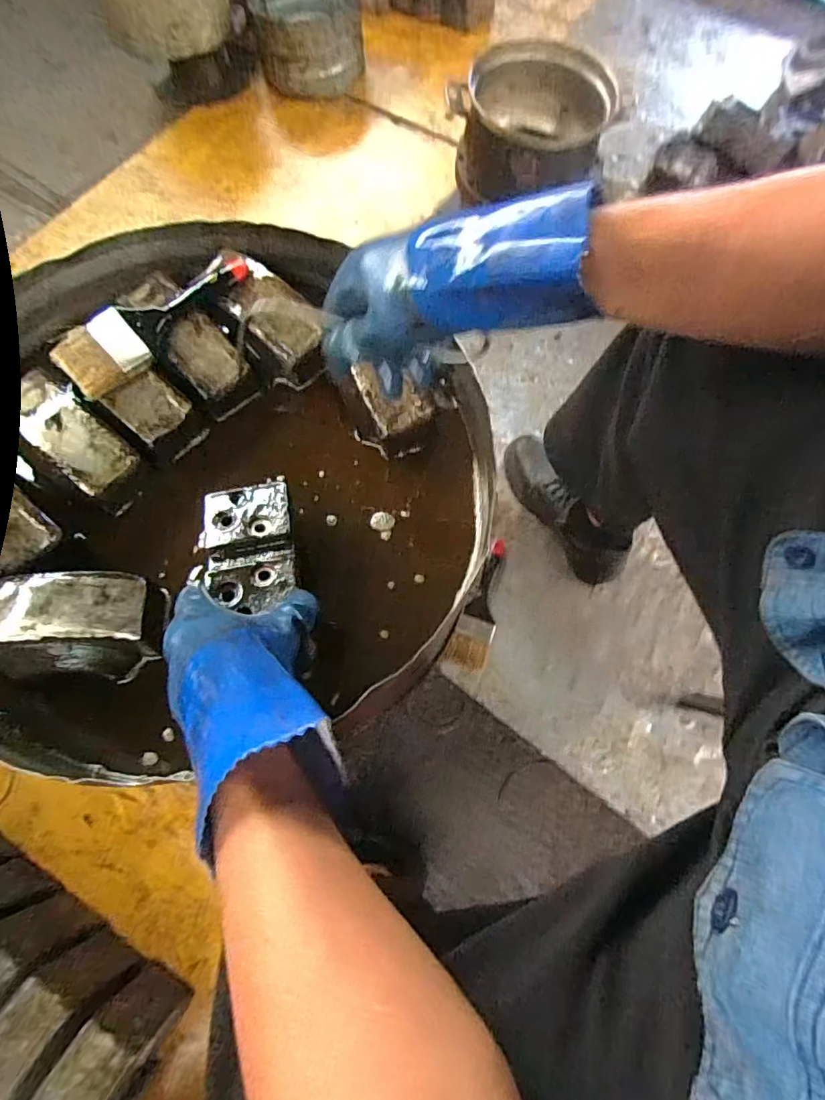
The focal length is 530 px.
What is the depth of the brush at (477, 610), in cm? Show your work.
Edge pixels: (504, 542), (450, 664)
Real span across the line of sight ≈ 20.4 cm
Apparent span = √((504 - 450)² + (664 - 542)²) = 133 px
Distance from the camera = focal length × real span / apparent span = 530 × 20.4 / 133 = 81.3 cm
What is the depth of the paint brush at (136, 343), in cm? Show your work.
Edge pixels: (50, 358), (228, 341)
Real span across the line of sight ≈ 17.9 cm
Apparent span = √((228 - 50)² + (358 - 341)²) = 179 px
Distance from the camera = focal length × real span / apparent span = 530 × 17.9 / 179 = 53.0 cm
